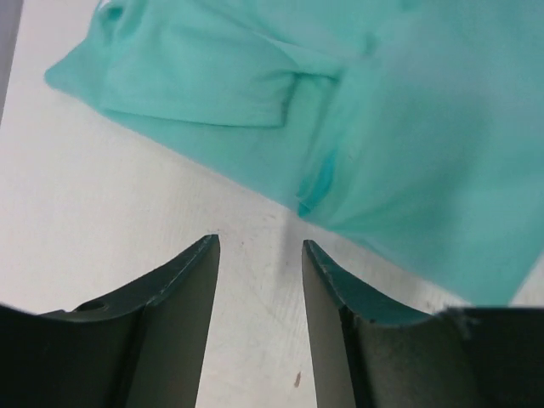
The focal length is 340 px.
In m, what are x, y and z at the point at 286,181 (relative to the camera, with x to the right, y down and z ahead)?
(0.013, -0.021, 0.261)

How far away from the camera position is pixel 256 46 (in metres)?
0.268

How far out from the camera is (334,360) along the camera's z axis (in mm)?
72

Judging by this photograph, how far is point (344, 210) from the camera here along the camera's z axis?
0.791 ft

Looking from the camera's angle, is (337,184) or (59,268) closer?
(337,184)

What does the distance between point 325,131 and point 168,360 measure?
0.679ft

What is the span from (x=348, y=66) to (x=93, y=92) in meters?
0.231

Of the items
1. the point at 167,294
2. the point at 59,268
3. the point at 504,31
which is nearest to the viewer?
the point at 167,294

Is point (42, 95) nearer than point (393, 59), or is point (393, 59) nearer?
point (393, 59)

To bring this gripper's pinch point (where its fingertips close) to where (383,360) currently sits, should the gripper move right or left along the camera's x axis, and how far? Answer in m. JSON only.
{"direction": "right", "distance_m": 0.022}

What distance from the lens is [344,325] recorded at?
64 mm

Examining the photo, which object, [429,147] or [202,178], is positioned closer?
[429,147]

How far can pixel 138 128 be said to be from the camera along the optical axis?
29.5 centimetres

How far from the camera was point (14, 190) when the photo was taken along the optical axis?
33.2cm

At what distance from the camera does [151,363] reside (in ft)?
0.236

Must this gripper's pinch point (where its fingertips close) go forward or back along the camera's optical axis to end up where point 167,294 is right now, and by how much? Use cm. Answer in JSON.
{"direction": "back", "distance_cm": 6.5}

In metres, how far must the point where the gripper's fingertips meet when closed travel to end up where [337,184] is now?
0.113

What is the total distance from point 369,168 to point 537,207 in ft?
0.362

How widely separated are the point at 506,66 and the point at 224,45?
208 millimetres

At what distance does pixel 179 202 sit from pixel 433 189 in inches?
7.82

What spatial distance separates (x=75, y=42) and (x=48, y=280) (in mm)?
230

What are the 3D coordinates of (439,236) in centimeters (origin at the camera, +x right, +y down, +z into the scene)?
(11.8, 2.0, 23.2)

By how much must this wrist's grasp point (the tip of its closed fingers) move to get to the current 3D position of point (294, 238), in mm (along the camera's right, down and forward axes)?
(24, 6, 110)

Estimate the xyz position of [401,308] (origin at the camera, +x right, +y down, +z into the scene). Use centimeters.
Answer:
(3.0, 2.3, 7.5)

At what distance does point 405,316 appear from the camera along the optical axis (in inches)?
2.72

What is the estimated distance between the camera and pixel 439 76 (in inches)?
9.18

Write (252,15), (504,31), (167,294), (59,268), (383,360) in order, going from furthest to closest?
(59,268), (252,15), (504,31), (167,294), (383,360)
